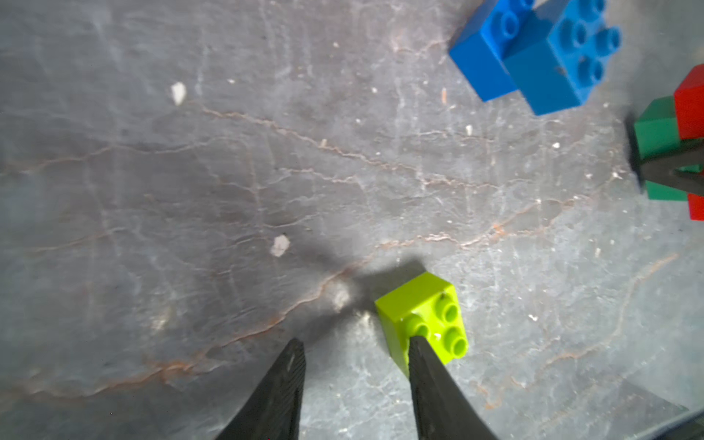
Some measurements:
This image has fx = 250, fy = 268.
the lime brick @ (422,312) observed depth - 10.3 cm
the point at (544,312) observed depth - 16.3 cm
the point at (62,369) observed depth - 7.7 cm
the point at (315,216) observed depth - 10.2 cm
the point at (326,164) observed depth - 10.2 cm
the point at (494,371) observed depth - 15.0 cm
